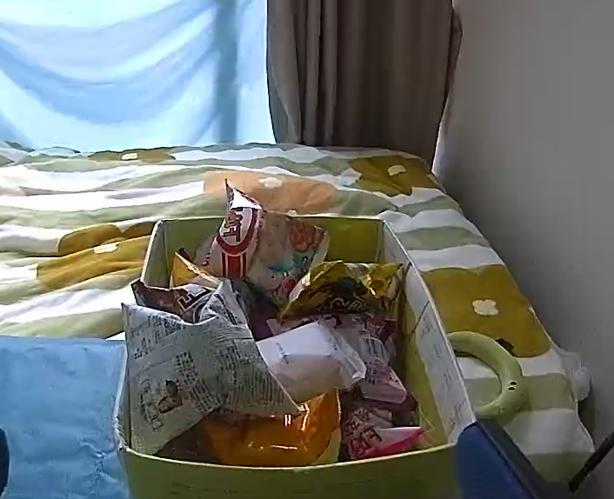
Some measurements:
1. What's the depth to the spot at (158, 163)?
About 51.4 in.
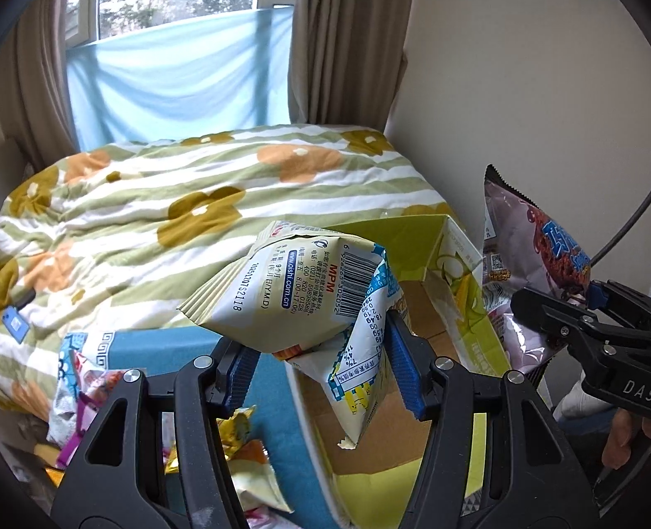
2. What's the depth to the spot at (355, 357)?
About 4.2 in.
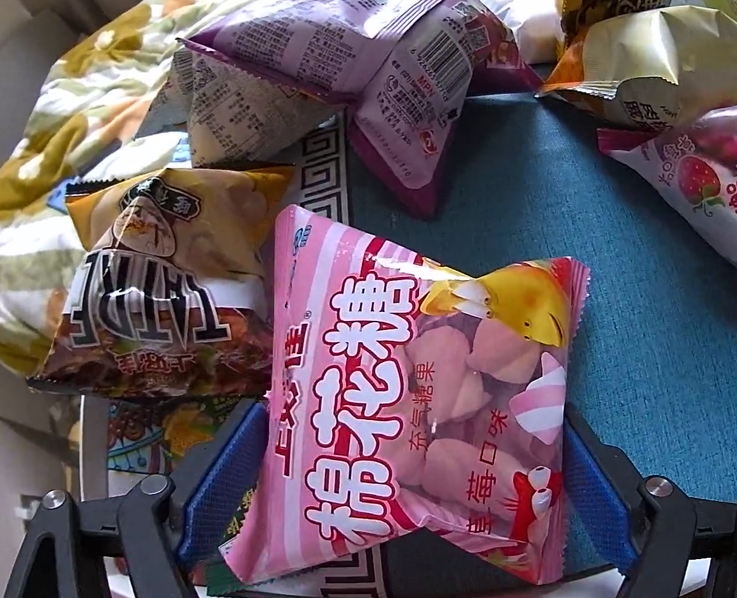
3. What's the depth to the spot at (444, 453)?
About 3.0 in.
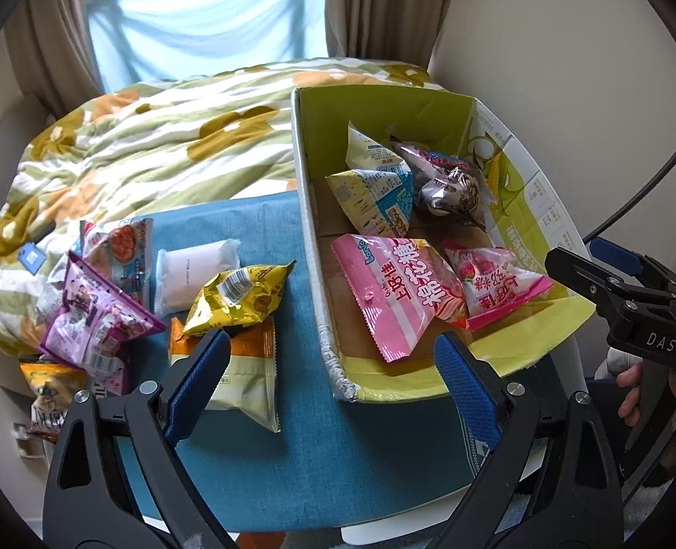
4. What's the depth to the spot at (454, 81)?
About 34.0 in.
